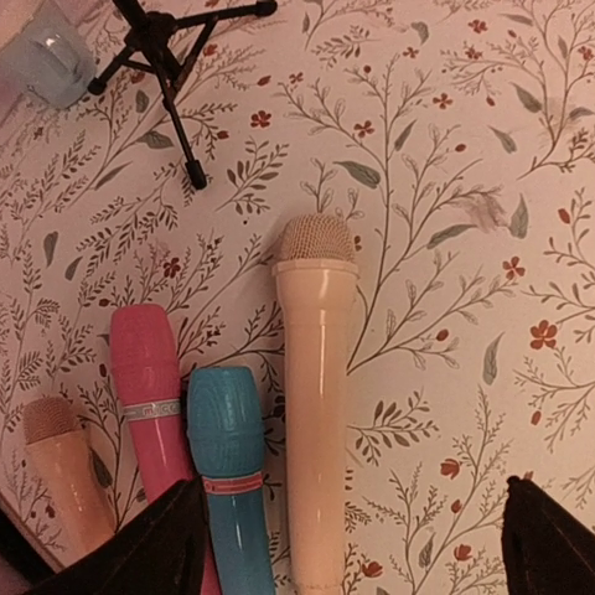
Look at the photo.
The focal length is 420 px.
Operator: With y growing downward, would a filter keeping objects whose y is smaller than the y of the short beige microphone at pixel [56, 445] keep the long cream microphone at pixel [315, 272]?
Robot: Yes.
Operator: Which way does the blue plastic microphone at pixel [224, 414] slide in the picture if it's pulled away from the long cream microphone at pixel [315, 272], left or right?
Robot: Left.
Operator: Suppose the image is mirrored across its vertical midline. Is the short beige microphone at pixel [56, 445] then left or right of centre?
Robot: Right.
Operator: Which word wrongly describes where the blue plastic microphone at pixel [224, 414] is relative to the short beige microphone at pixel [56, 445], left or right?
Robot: Left.
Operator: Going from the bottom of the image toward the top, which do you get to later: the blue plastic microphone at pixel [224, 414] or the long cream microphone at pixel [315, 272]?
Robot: The long cream microphone.
